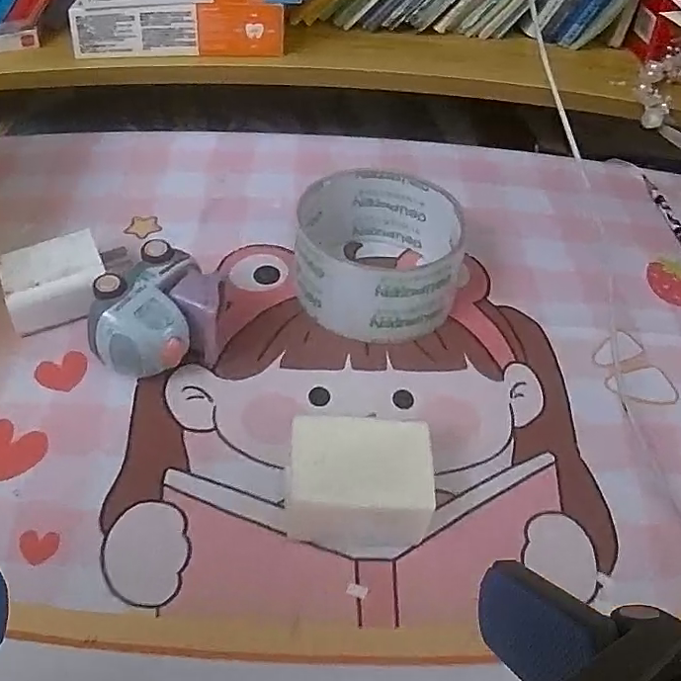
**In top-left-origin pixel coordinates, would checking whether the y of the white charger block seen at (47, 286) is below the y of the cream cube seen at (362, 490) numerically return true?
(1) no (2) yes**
2

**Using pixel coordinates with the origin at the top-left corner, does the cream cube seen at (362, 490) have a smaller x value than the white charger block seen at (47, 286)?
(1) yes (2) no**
2

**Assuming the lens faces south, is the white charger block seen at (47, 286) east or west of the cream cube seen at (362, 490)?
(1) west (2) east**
2

